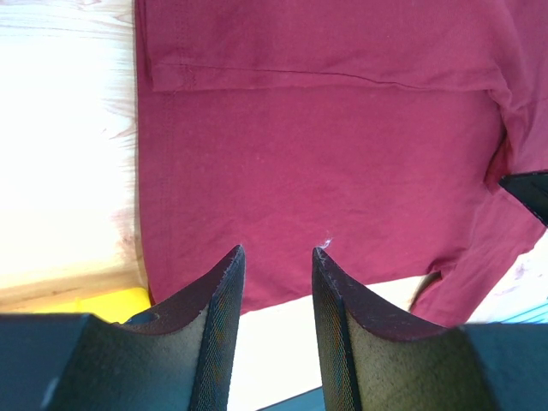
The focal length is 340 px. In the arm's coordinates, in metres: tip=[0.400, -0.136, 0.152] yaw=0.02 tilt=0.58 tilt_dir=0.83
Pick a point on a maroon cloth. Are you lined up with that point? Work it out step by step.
Maroon cloth: pixel (362, 126)
Where the gripper would land: (206, 163)
Offset right in the image ≈ 0.146 m
Offset up in the image ≈ 0.016 m
Image right, in the arm's axes = (cos(yaw), sin(yaw)) = (cos(0.02), sin(0.02)) = (1.000, 0.020)
Image up, in the arm's axes = (-sin(yaw), cos(yaw)) = (-0.020, 1.000)
Move = offset right × image right + offset up × image up = 0.146 × (1.000, 0.020) + 0.016 × (-0.020, 1.000) = (0.146, 0.019) m
Goal = tip + move = (0.400, -0.136) + (0.146, 0.019) = (0.546, -0.117) m
Length of the move = √(0.146² + 0.019²) = 0.147 m
Lined up (within 0.02 m)? 0.147 ≥ 0.02, so no
